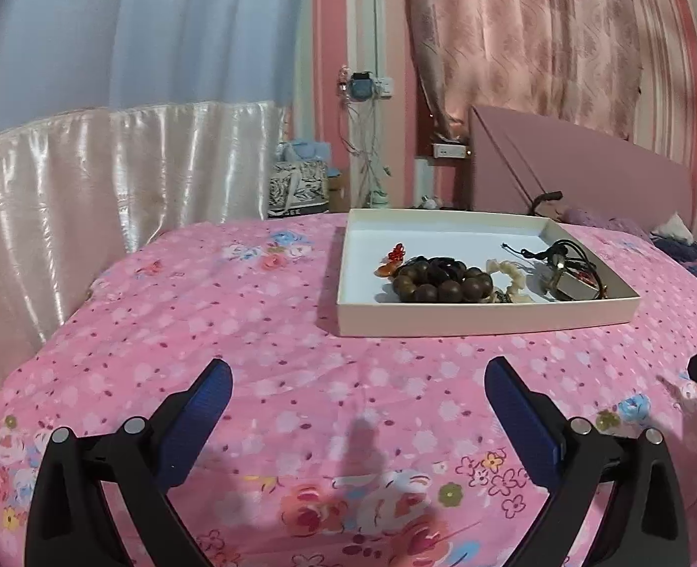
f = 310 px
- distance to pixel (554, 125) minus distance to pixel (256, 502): 37 in
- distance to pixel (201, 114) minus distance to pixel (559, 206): -23 in
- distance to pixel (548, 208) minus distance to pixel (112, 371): 37 in
